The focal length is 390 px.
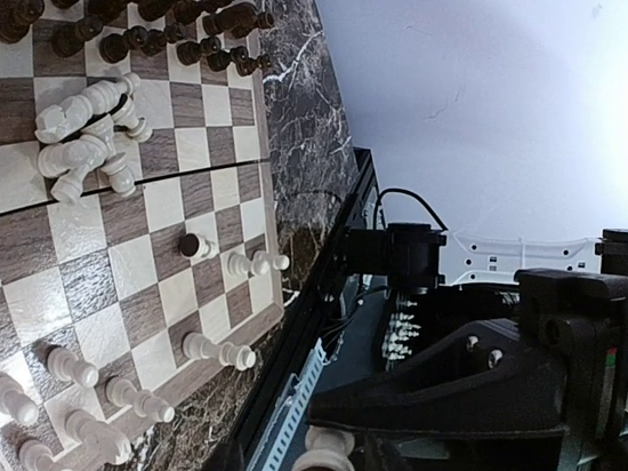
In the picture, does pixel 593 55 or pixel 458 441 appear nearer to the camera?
pixel 458 441

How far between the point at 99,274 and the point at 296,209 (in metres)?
0.274

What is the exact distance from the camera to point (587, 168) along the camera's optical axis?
55.1 cm

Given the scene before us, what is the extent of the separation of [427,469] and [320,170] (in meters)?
0.413

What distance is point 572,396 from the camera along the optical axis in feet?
0.296

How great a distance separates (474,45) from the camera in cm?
50.2

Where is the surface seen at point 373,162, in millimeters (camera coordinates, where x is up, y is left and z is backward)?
(130, -108, -693)

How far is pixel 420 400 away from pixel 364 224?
52.4cm

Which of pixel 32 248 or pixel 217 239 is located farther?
pixel 217 239

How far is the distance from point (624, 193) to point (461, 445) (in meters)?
0.685

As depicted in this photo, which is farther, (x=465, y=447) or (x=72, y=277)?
(x=72, y=277)

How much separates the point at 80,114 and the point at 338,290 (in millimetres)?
426

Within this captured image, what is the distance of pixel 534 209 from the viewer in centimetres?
64.0

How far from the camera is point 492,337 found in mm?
136

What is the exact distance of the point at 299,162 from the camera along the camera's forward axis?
0.437 metres

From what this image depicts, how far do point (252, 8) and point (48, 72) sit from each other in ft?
0.460

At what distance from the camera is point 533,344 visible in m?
0.115

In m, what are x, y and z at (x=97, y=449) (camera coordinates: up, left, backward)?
(-0.099, 0.100, -0.143)

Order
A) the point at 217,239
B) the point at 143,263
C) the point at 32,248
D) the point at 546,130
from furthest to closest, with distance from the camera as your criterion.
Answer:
1. the point at 546,130
2. the point at 217,239
3. the point at 143,263
4. the point at 32,248

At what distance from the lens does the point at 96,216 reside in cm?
17.4

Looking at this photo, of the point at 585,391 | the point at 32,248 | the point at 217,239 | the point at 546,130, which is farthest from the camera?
the point at 546,130

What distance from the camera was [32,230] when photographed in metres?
0.141

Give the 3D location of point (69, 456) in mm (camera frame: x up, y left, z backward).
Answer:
(-112, 123, -149)
